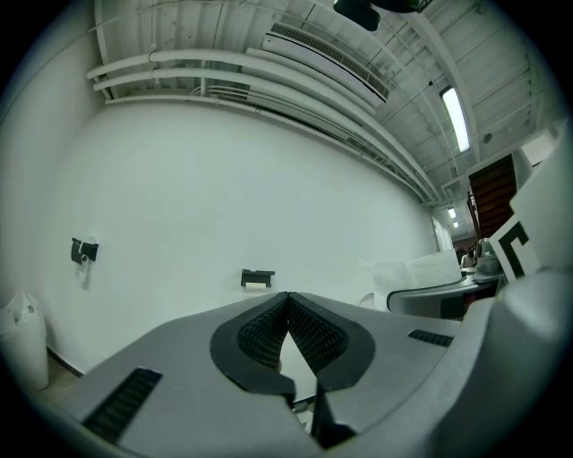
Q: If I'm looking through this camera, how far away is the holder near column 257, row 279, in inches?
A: 30.0 inches.
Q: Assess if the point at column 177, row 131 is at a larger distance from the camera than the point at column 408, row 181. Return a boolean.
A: False
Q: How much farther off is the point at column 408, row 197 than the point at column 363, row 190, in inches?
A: 26.2 inches.
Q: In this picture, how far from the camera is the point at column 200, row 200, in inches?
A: 30.3 inches.
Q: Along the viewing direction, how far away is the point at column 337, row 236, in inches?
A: 43.7 inches.
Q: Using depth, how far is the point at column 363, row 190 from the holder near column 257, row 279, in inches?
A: 58.6 inches.
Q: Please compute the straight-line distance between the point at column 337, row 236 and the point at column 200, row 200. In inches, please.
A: 42.0 inches.
